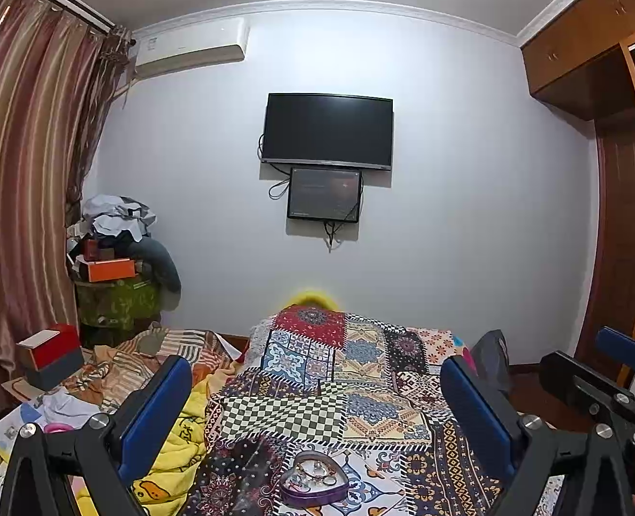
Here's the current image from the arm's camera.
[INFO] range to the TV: 1.6 meters
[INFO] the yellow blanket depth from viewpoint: 0.4 meters
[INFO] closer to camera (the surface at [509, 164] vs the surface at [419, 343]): The surface at [419, 343]
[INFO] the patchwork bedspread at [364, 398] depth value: 0.6 meters
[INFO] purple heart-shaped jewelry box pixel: [316, 480]
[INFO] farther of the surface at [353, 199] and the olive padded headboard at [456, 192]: Not in view
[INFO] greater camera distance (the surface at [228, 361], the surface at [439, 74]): The surface at [439, 74]
